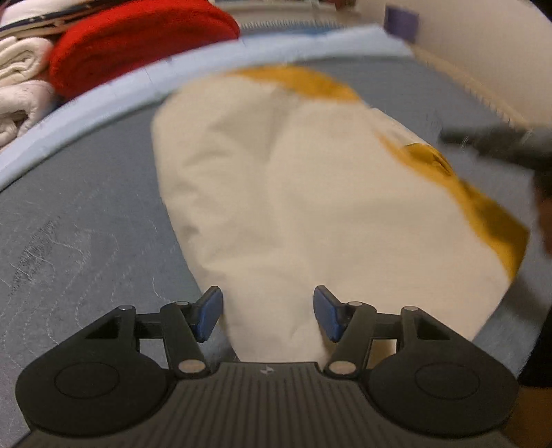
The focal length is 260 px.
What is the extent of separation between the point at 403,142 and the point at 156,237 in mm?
302

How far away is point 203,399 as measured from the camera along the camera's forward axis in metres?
0.049

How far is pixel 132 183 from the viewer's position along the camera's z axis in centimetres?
30.0

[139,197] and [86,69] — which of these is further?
[86,69]

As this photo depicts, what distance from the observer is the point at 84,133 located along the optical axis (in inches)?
15.51

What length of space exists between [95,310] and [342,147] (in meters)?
0.298

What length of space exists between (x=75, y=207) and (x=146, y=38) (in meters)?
0.509

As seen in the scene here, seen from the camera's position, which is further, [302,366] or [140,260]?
[140,260]

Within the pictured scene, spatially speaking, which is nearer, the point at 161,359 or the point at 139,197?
the point at 161,359

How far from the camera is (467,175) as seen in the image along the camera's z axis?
1.137ft

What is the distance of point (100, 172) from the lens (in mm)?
315

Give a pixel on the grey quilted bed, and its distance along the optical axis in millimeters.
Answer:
(86, 224), 258 millimeters

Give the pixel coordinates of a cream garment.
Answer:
(311,207)

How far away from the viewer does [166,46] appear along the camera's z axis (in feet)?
1.692

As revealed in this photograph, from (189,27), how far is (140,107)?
0.988 feet

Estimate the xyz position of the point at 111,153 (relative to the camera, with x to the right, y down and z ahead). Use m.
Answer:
(-0.260, -0.127, 0.342)

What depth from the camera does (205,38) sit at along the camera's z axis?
55.5 cm

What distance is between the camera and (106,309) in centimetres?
20.0

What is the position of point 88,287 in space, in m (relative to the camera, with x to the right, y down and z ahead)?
(-0.191, 0.058, 0.211)
